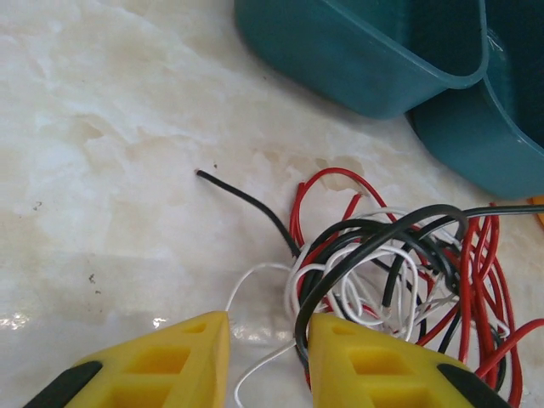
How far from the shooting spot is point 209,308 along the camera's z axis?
0.156 meters

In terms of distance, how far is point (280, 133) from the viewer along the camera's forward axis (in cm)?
20.5

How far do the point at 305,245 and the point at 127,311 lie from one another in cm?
8.9

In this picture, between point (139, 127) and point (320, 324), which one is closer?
point (320, 324)

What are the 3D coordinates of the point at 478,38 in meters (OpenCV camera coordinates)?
(0.137, -0.108, 0.213)

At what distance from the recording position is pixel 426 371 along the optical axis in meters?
0.062

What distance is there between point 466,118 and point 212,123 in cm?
17.0

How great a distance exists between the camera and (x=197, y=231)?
163 mm

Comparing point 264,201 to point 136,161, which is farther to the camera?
point 264,201

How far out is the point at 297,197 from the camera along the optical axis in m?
0.194

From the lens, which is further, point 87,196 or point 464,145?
point 464,145

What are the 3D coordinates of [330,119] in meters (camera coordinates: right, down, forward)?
(0.044, -0.060, 0.228)

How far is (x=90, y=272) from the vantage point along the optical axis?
0.451ft

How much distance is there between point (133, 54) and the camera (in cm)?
17.5

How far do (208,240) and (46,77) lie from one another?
0.346ft

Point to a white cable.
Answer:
[255,268]

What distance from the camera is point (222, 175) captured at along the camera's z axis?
0.179 m

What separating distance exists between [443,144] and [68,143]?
0.800 ft
